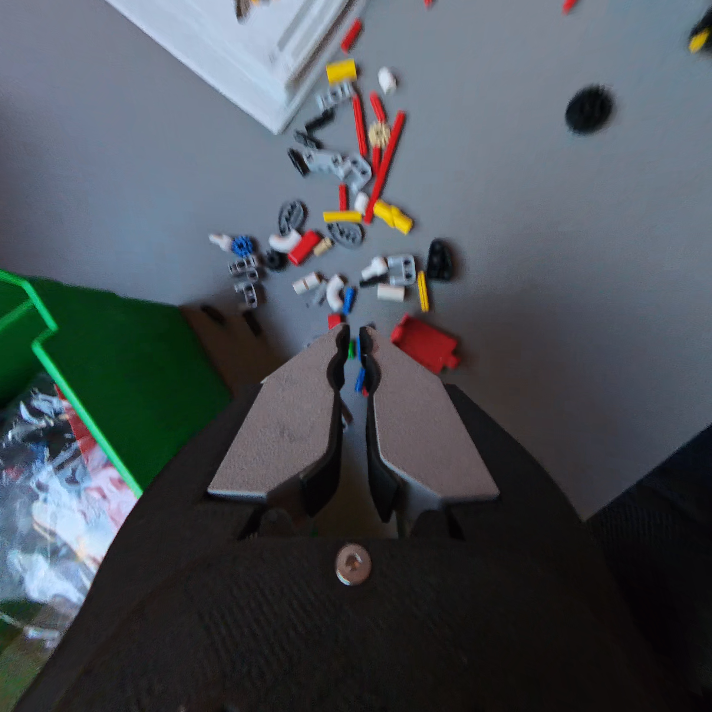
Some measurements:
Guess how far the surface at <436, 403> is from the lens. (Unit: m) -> about 0.088 m
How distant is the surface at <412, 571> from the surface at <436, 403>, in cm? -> about 4.7 cm
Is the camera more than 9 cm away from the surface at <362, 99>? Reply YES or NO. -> YES
